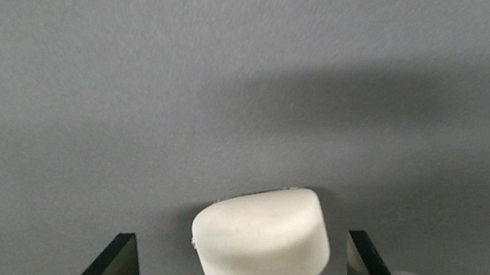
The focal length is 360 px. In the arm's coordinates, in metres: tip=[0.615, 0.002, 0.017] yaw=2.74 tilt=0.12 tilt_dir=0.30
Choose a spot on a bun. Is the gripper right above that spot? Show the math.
Bun: at (262, 243)
Going straight down, the gripper lands at: (243, 255)
Offset right in the image ≈ 0.009 m
Offset up in the image ≈ 0.008 m
Image right, in the arm's axes = (cos(yaw), sin(yaw)) = (cos(2.74), sin(2.74)) = (-0.920, 0.391)
Image up, in the arm's axes = (-sin(yaw), cos(yaw)) = (-0.391, -0.920)
Move = offset right × image right + offset up × image up = 0.009 × (-0.920, 0.391) + 0.008 × (-0.391, -0.920) = (-0.011, -0.004) m
New position = tip + move = (0.615, 0.002) + (-0.011, -0.004) = (0.604, -0.002) m
Distance to move = √((-0.011)² + (-0.004)²) = 0.012 m
Lined up (within 0.02 m)? 0.012 < 0.02, so yes
